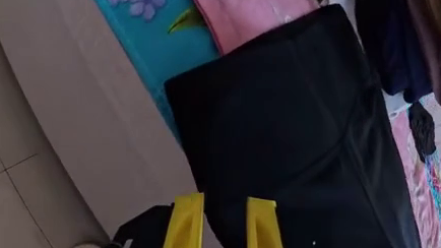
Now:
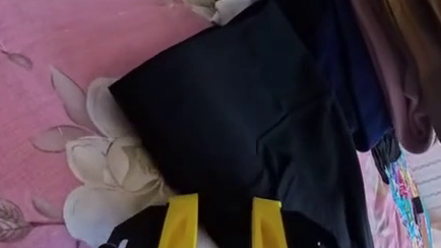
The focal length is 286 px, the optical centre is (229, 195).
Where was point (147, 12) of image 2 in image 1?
out of view
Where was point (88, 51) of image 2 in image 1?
[280, 2]
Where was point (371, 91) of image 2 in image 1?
[418, 61]
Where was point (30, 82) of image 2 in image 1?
[263, 6]
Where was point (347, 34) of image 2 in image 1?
[404, 23]
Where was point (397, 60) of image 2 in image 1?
[435, 42]
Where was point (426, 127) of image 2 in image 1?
out of view
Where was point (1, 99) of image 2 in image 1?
[252, 7]
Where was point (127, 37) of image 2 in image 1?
[291, 1]
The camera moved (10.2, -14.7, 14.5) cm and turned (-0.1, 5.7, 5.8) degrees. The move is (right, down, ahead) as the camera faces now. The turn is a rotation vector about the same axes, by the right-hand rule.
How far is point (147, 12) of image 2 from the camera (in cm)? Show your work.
In image 1: out of view, so can't triangulate
Depth ≈ 21.7 cm
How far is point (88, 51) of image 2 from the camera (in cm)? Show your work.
In image 1: (280, 2)
Lens distortion: too large to triangulate
Depth ≈ 16.5 cm
